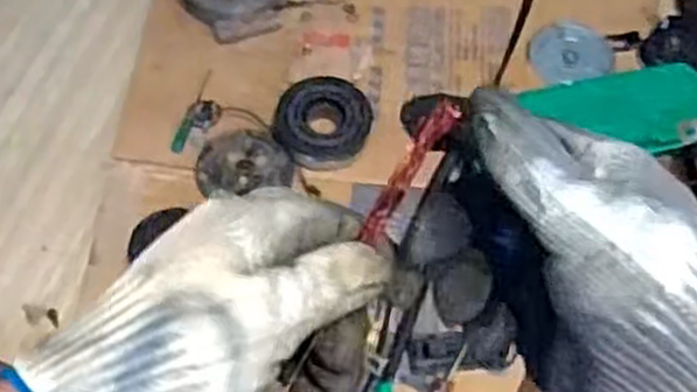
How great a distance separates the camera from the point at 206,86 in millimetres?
1045

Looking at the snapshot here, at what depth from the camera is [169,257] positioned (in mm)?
313

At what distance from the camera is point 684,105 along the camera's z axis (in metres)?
0.997

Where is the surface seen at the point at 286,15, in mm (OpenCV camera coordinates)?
(-76, -221, 1107)

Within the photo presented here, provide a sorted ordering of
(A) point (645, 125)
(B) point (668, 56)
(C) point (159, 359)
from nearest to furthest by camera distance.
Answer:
1. (C) point (159, 359)
2. (A) point (645, 125)
3. (B) point (668, 56)

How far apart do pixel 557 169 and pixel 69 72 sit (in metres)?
0.886

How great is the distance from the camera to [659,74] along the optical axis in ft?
3.446

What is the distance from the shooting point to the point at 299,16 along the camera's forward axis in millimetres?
1114

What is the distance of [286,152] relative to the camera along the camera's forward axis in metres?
1.000

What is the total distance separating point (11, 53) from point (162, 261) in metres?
0.892

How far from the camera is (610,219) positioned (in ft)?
0.971

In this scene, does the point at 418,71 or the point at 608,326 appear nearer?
the point at 608,326

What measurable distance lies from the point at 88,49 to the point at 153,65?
112 mm

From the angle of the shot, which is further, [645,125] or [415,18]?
[415,18]

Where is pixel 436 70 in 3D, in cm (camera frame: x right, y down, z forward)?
(10.4, -15.0, 108.7)

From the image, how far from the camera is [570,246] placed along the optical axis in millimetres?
299

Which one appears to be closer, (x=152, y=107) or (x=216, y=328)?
(x=216, y=328)

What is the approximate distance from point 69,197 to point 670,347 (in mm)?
809

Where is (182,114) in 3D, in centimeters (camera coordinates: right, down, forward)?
(-18.7, -9.2, 102.0)

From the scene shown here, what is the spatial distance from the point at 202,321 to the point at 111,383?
1.38 inches

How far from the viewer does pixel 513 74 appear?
1.073 meters

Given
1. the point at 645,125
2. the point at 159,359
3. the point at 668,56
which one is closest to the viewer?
the point at 159,359

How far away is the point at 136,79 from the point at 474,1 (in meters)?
0.427
